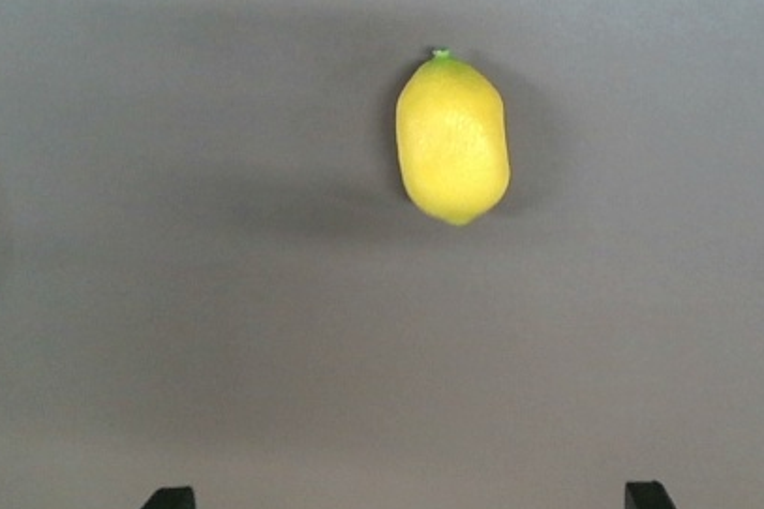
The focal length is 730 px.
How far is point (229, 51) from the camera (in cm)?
40.7
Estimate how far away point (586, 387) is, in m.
0.47
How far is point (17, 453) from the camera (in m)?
0.51
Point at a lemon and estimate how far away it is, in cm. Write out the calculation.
Location: (453, 160)
Edges: (443, 49), (459, 225)
Size in pixels = sqrt((459 - 443)**2 + (225 - 49)**2) = 177 px
Real size ~ 9.3 cm
Depth = focal length * real size / size in pixels = 730 * 9.3 / 177 = 38.4 cm
